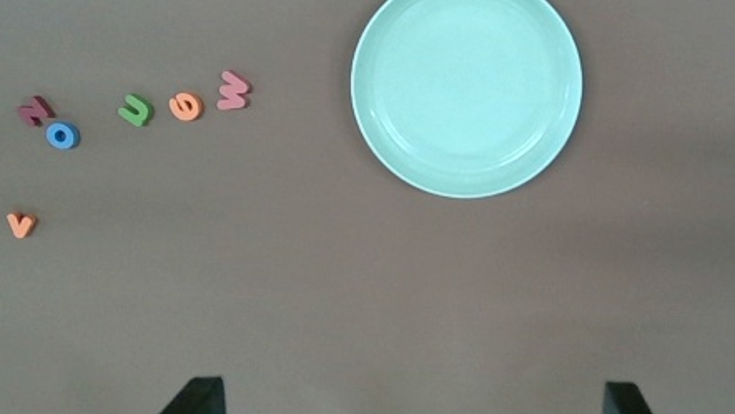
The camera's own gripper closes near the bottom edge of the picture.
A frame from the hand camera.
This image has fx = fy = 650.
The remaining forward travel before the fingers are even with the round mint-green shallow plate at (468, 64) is 42.0 cm.
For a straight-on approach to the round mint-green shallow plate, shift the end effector 1.9 cm right and 9.9 cm up.
